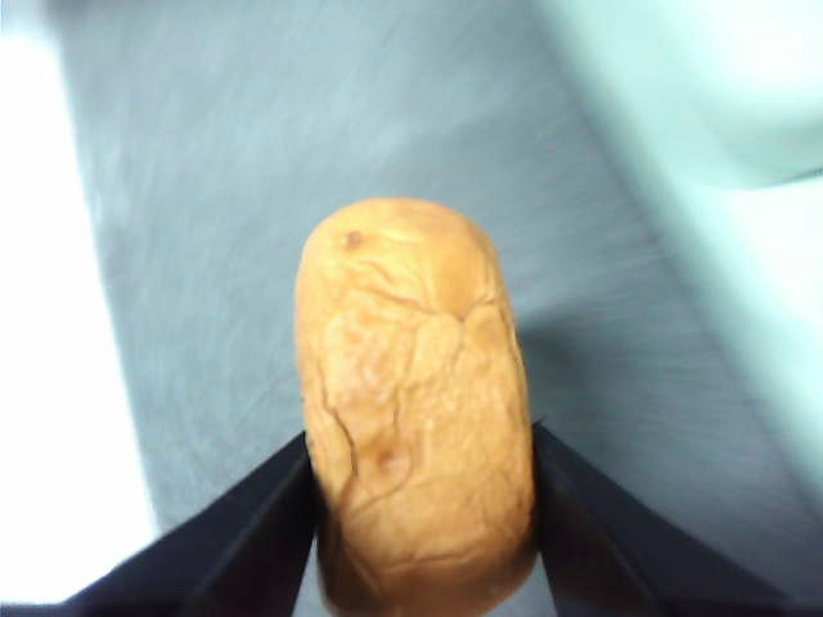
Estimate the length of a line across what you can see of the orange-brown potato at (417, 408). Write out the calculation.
Actual size ~ 4.1 cm
Endpoints: (303, 421), (527, 396)
Apparent size = sqrt((527 - 303)**2 + (421 - 396)**2) = 225 px
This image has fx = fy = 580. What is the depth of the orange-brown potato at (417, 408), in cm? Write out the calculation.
Distance = focal length * actual size / apparent size = 580 * 4.1 / 225 = 10.6 cm
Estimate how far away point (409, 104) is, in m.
0.26
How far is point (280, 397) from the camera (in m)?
0.22
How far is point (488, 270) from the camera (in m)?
0.11
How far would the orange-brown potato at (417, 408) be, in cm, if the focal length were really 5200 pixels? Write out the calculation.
Distance = focal length * actual size / apparent size = 5200 * 4.1 / 225 = 94.8 cm
